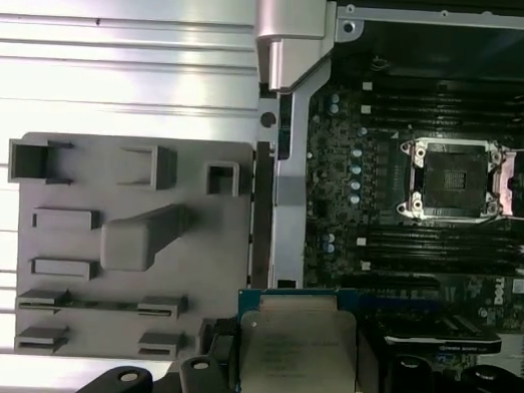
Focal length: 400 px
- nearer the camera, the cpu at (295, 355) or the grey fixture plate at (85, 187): the cpu
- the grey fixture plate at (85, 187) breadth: 218 mm
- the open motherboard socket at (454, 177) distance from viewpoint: 360 mm
